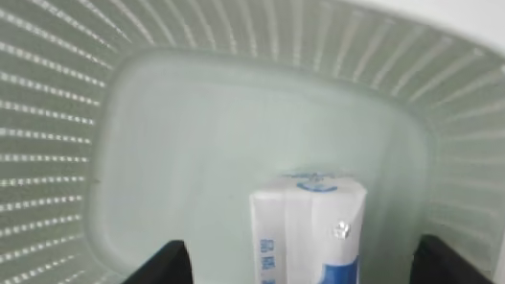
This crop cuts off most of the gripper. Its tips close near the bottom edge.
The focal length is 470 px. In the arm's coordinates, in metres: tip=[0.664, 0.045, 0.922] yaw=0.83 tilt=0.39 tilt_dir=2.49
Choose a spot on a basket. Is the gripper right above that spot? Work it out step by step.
Basket: pixel (172, 146)
Going straight down, the gripper lands at: (305, 254)
Offset right in the image ≈ -0.071 m
Offset up in the image ≈ 0.036 m
Image right, in the arm's axes = (cos(yaw), sin(yaw)) = (cos(0.83), sin(0.83)) = (0.675, 0.738)
Image up, in the arm's axes = (-sin(yaw), cos(yaw)) = (-0.738, 0.675)
Move = offset right × image right + offset up × image up = -0.071 × (0.675, 0.738) + 0.036 × (-0.738, 0.675) = (-0.074, -0.028) m
Goal = tip + move = (0.664, 0.045) + (-0.074, -0.028) = (0.590, 0.017) m
Distance to move = √((-0.074)² + (-0.028)²) = 0.079 m
Lined up (within 0.02 m)? 0.079 ≥ 0.02, so no
